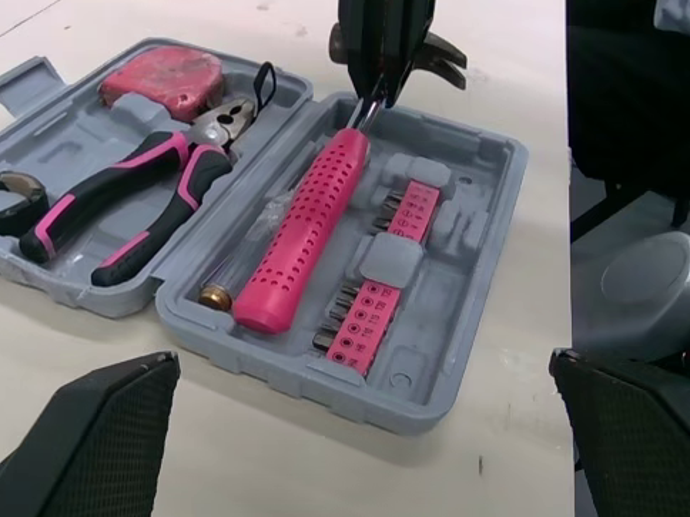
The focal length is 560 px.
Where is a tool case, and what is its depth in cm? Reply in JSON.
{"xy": [66, 136], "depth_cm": 28.9}
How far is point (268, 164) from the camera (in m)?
0.28
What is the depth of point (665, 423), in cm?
6.9
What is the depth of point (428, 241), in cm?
25.8
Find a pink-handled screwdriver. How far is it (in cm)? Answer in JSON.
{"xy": [265, 306], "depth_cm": 20.7}
